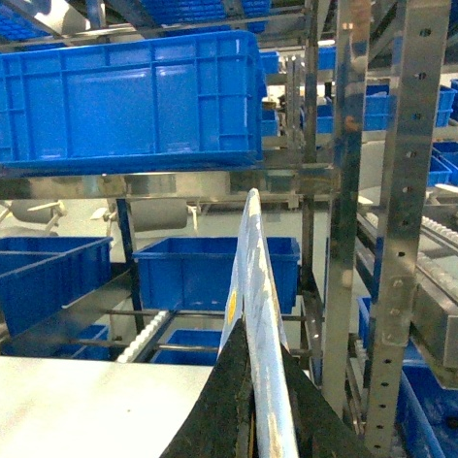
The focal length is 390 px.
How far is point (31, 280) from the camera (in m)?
1.003
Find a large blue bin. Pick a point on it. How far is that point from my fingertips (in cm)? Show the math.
Where the fingertips would meet: at (249, 327), depth ≈ 10.1 cm
Large blue bin: at (159, 104), depth ≈ 56.1 cm
Ahead = object depth - fingertip depth = 56.1 - 10.1 = 46.0 cm
Right of the fingertips ≈ -8.9 cm
Down from the fingertips ≈ -21.9 cm
Straight-line distance = √(ahead² + right² + down²) = √(46.0² + (-8.9)² + (-21.9)²) = 51.7 cm
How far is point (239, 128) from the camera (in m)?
0.552
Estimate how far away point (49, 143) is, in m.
0.597
